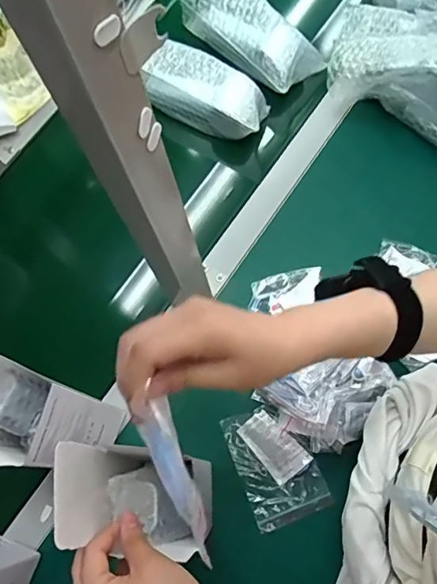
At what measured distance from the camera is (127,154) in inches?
12.53

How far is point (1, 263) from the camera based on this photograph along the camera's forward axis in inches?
30.98

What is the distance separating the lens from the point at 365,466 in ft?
1.409

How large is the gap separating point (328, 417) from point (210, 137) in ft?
1.396

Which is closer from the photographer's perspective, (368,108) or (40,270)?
(368,108)

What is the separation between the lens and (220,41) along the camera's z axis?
28.36 inches

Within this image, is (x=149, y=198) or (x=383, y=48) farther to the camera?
(x=383, y=48)

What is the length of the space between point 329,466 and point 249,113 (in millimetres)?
444

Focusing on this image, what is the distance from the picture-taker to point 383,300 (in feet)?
1.079

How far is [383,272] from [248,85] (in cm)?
39.8

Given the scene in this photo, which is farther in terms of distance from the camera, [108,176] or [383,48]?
[383,48]

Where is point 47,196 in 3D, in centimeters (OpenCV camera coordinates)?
(-26.0, -14.1, 79.9)

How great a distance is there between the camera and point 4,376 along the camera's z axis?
423 millimetres

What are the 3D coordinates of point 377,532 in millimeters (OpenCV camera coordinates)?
(143, 217, 400)

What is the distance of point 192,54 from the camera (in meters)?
0.669

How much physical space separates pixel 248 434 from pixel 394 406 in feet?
0.558

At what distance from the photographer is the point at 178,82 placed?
0.668m

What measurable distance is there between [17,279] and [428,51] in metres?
0.671

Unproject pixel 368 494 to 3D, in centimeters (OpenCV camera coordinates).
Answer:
(14.0, 18.9, 41.8)

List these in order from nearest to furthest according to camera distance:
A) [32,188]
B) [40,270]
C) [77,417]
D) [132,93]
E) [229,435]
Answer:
[132,93]
[77,417]
[229,435]
[32,188]
[40,270]

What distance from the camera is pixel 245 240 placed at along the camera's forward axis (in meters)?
0.830

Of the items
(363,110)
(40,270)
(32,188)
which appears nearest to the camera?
(363,110)

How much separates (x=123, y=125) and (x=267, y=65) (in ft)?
1.444
